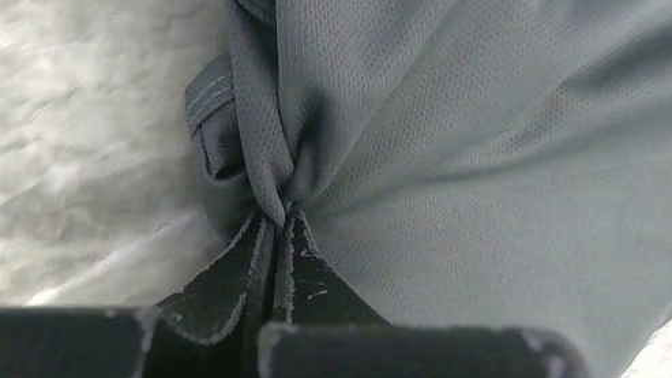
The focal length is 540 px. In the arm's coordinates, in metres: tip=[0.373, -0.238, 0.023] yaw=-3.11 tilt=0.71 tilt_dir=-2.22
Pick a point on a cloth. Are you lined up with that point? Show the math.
Cloth: pixel (491, 104)
Where the gripper would land, going straight down: (268, 207)
Error right in the image ≈ 0.058 m
Error up in the image ≈ 0.030 m
Image right, in the arm's axes = (cos(yaw), sin(yaw)) = (cos(-3.11), sin(-3.11)) = (-1.000, -0.032)
Image up, in the arm's axes = (-sin(yaw), cos(yaw)) = (0.032, -1.000)
Move = error right × image right + error up × image up = 0.058 × (-1.000, -0.032) + 0.030 × (0.032, -1.000) = (-0.057, -0.032) m
Target = tip + move = (0.373, -0.238) + (-0.057, -0.032) = (0.316, -0.270) m
Length of the move = √((-0.057)² + (-0.032)²) = 0.065 m
Lined up (within 0.02 m)? 0.065 ≥ 0.02, so no
